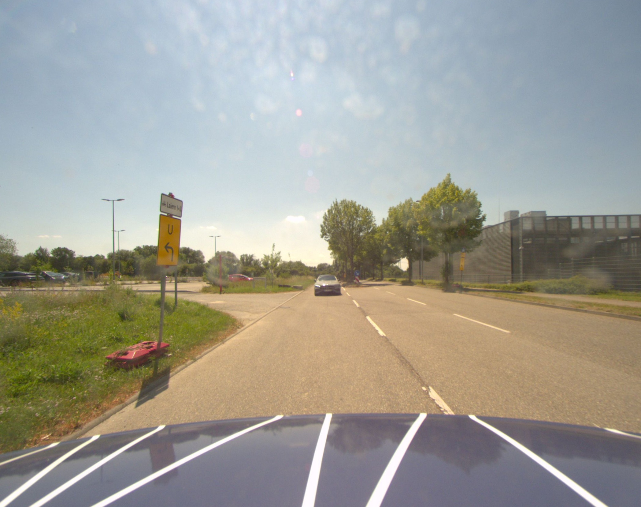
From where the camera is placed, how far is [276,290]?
23.3 meters

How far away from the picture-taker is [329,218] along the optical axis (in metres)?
35.7

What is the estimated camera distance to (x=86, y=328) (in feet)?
21.8

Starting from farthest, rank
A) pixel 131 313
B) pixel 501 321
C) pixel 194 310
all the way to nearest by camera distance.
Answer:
pixel 194 310 > pixel 501 321 > pixel 131 313

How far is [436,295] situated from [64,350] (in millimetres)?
17256

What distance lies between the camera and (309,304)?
14647 mm

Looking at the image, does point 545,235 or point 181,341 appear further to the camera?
point 545,235

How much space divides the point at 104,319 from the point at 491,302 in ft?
49.4

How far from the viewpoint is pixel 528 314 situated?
364 inches

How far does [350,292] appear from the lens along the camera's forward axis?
860 inches

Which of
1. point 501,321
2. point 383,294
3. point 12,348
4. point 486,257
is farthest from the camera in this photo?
point 486,257

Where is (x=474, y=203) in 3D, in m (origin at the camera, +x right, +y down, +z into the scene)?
(10.85, -3.46, 19.55)

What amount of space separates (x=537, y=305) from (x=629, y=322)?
11.7 ft

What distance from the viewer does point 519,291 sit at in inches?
709

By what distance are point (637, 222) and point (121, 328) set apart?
44715 millimetres

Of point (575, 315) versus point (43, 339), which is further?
point (575, 315)

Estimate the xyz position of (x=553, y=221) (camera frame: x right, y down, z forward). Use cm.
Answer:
(2485, -337, 2919)

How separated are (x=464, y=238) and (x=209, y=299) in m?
17.2

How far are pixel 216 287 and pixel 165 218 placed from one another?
1704cm

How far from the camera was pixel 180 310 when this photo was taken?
10.0 meters

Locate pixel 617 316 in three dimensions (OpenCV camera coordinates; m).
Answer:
(8.56, 1.80, 7.61)

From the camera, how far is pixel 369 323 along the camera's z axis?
8878 mm

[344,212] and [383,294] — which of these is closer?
[383,294]
